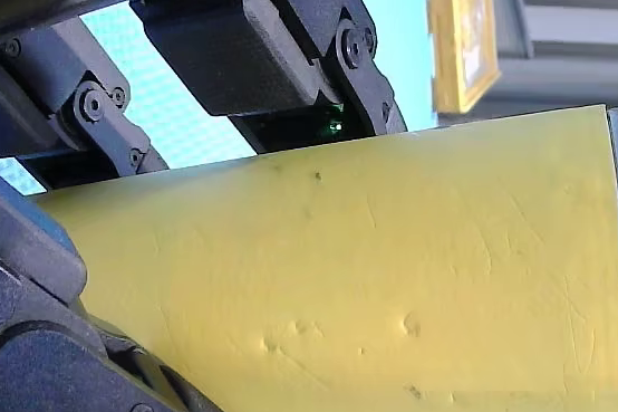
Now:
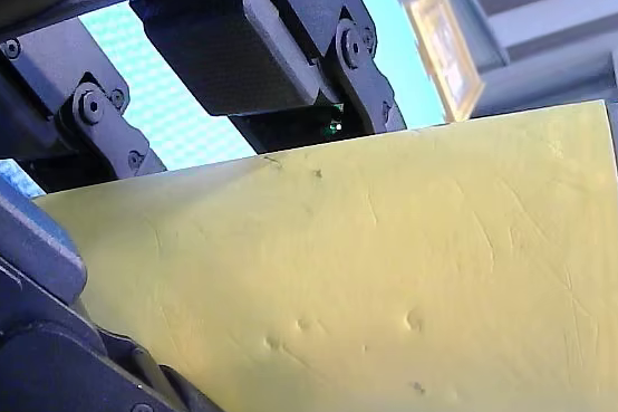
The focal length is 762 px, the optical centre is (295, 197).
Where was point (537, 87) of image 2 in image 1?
[550, 90]
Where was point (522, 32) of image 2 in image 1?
[554, 32]
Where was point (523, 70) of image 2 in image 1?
[543, 69]
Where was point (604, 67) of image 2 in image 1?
out of view
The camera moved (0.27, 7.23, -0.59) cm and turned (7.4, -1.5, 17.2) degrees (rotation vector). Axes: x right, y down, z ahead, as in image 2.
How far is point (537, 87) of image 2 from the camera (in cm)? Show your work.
Same point in image 1: (550, 90)
Lens distortion: too large to triangulate
Depth by eye ~ 261.4 cm
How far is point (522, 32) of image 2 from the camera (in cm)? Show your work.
Same point in image 1: (554, 32)
Lens distortion: too large to triangulate
Depth by eye ~ 291.6 cm
